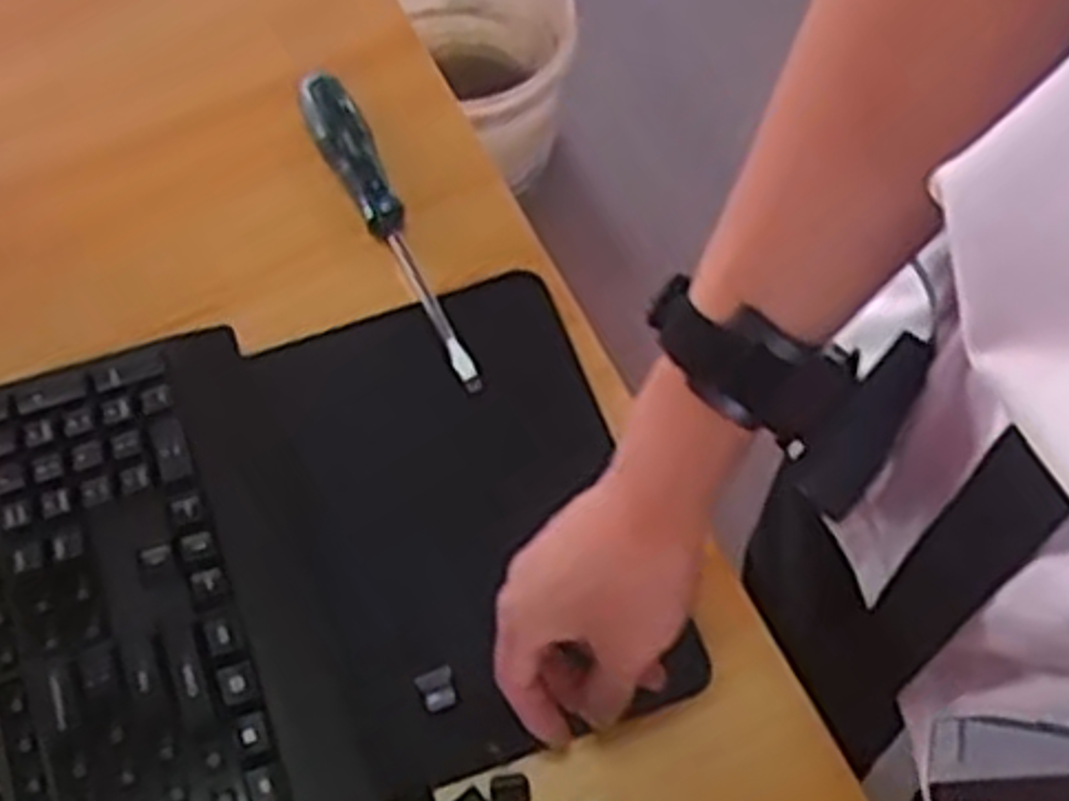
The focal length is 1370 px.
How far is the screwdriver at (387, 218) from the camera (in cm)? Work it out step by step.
Opposite edges: (312, 73), (470, 392)
Real size parallel to the image plane ≈ 18.4 cm
Size in the image = sqrt((470 - 312)^2 + (392 - 73)^2) = 356 px
Distance = focal length * real size / size in the image = 1370 * 18.4 / 356 = 70.8 cm
